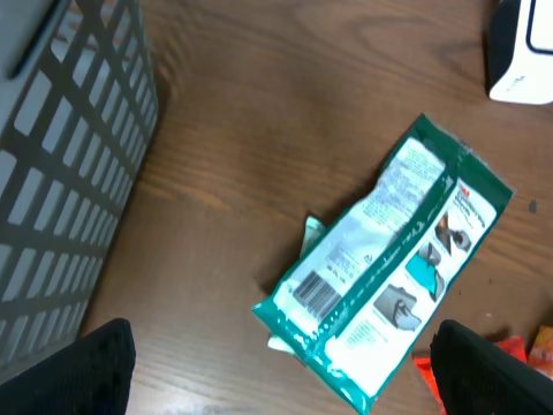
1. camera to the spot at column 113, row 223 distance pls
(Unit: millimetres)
319 mm.
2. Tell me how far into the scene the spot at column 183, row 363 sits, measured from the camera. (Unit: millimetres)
361 mm.
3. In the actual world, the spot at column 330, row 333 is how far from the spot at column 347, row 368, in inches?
1.4 in.
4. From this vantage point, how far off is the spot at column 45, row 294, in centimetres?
22.3 cm.
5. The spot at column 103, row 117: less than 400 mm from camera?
Yep.
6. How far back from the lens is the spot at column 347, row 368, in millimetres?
336 mm.
